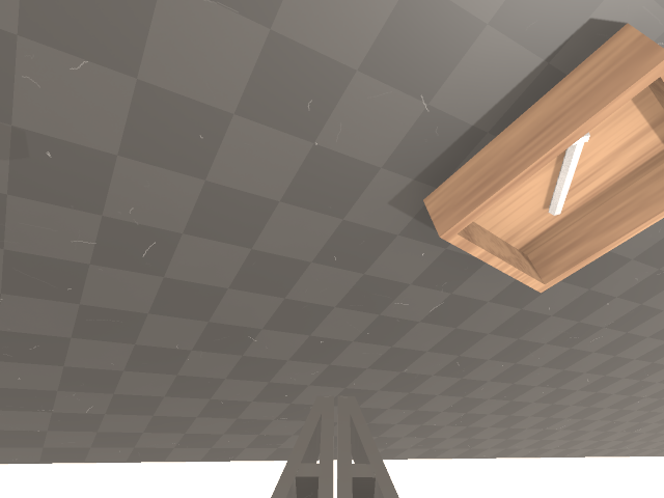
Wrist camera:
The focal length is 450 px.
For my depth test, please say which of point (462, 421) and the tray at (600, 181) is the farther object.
point (462, 421)
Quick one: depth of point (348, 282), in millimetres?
262 mm
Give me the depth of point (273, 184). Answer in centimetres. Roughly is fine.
20 cm
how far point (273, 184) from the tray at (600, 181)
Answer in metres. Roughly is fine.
0.17 m
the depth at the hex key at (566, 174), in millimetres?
212 mm
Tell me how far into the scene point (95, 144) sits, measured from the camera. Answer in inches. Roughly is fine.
7 in
